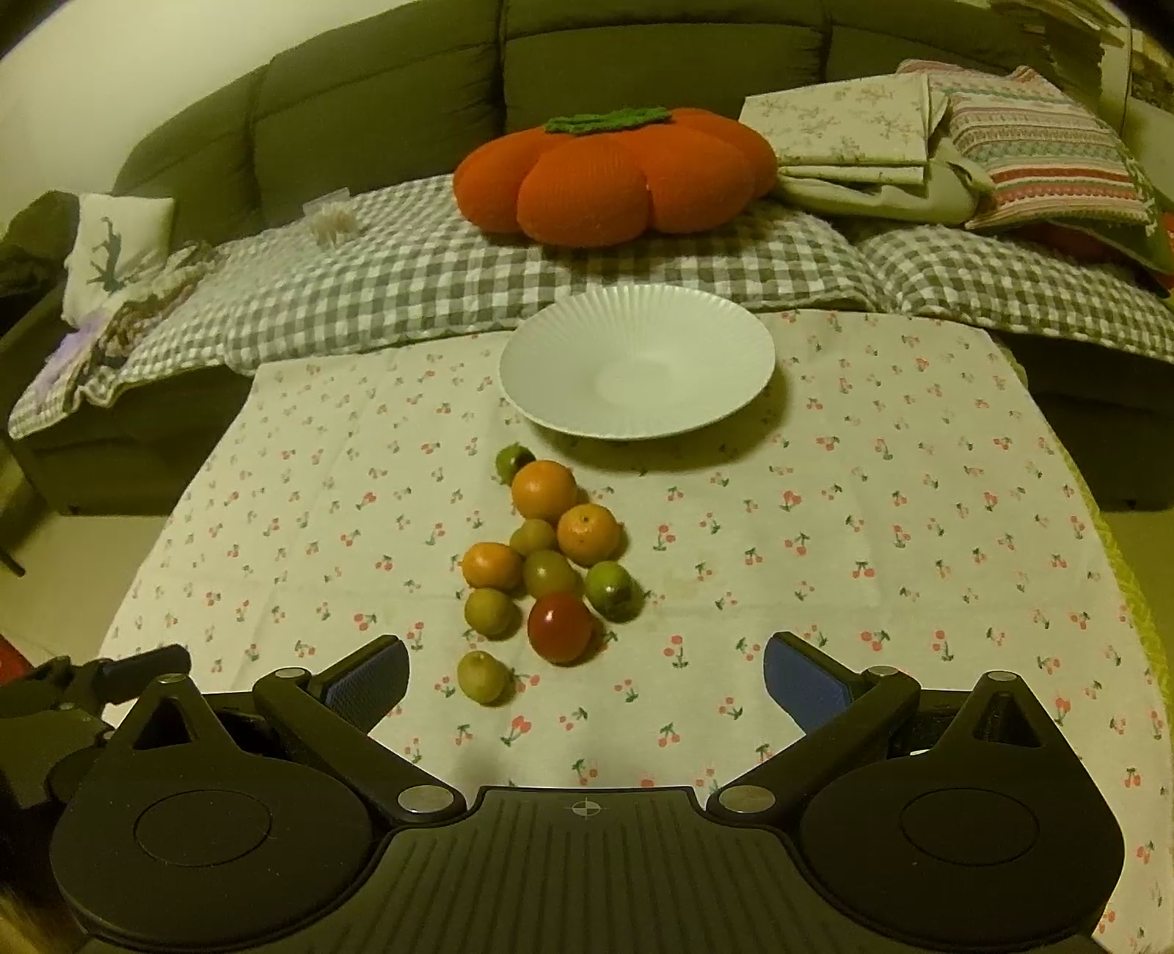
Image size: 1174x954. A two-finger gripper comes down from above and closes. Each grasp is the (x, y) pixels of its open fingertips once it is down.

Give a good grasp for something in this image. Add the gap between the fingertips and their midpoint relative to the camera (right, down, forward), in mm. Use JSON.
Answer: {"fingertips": [[431, 662], [545, 699]], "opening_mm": 70, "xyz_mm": [-54, 92, 277]}

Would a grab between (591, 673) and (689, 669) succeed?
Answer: No

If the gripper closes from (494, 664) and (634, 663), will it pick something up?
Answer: No

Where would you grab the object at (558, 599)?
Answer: [[514, 654], [611, 618]]

